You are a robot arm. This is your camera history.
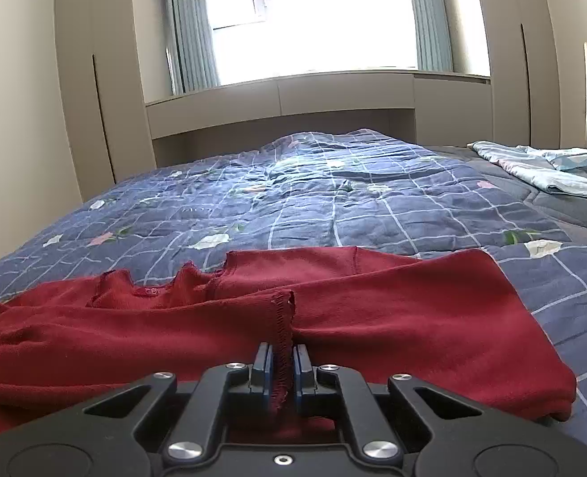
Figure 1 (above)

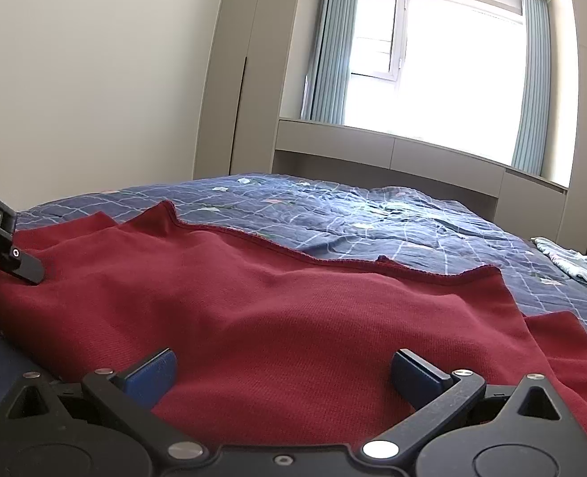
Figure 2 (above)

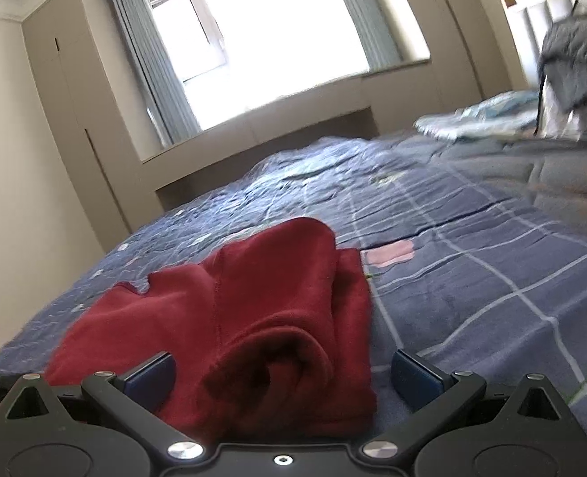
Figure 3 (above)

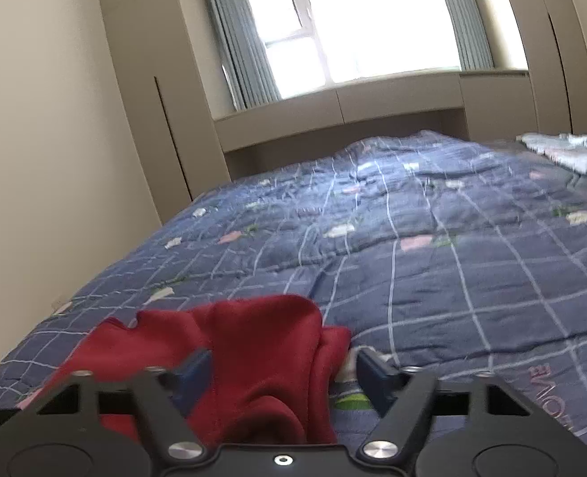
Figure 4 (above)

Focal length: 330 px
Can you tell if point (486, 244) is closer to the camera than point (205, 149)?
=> Yes
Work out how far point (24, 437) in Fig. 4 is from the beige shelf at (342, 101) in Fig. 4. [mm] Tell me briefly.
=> Close to 1800 millimeters.
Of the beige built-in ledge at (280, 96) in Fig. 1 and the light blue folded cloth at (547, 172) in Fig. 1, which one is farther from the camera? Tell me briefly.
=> The beige built-in ledge, by depth.
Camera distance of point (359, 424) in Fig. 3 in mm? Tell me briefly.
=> Estimated at 111 millimeters.
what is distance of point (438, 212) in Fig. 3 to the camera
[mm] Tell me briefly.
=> Around 297 millimeters.
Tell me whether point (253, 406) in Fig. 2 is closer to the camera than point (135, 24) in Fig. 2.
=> Yes
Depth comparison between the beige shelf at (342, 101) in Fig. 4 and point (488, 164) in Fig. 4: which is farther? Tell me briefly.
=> The beige shelf at (342, 101) in Fig. 4 lies farther out.
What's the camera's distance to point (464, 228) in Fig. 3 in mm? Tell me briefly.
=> About 249 millimeters from the camera.
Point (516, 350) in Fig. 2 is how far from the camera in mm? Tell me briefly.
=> Looks like 155 millimeters.
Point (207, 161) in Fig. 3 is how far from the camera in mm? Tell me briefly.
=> It's 1863 millimeters away.
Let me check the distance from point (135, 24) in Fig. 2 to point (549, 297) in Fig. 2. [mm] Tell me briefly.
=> Somewhere around 1873 millimeters.
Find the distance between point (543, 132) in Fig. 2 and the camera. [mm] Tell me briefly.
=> Approximately 1831 millimeters.
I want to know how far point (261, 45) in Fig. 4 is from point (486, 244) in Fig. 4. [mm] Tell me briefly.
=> Roughly 2140 millimeters.
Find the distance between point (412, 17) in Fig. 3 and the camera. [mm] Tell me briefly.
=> Somewhere near 1598 millimeters.
